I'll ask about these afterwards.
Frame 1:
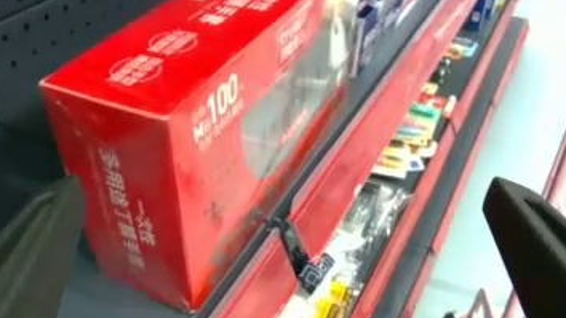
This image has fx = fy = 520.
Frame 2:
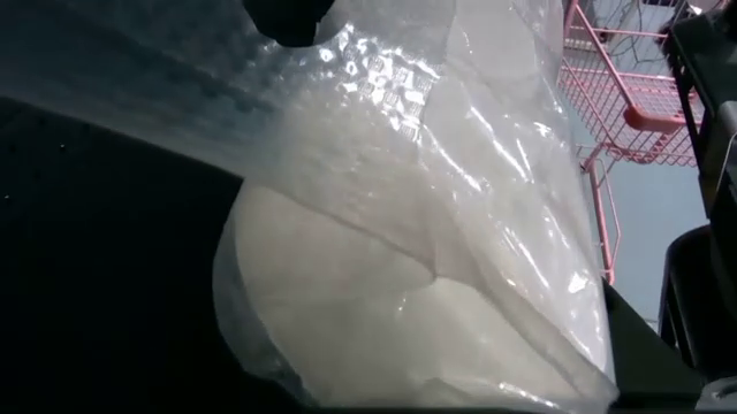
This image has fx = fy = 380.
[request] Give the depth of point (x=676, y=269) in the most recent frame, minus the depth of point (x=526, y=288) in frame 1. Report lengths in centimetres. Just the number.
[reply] 32.8
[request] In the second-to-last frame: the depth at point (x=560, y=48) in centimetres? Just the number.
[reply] 258.7
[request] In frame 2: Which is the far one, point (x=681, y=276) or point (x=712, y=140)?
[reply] point (x=681, y=276)
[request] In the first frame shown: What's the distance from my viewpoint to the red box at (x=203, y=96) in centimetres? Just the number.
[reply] 21.4
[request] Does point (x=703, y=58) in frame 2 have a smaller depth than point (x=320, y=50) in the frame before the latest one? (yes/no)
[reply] no
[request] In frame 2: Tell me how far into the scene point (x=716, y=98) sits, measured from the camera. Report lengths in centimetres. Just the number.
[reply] 39.1
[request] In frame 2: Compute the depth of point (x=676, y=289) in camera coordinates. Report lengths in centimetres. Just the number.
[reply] 45.2
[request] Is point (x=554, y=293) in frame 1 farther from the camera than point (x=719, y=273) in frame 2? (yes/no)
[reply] no
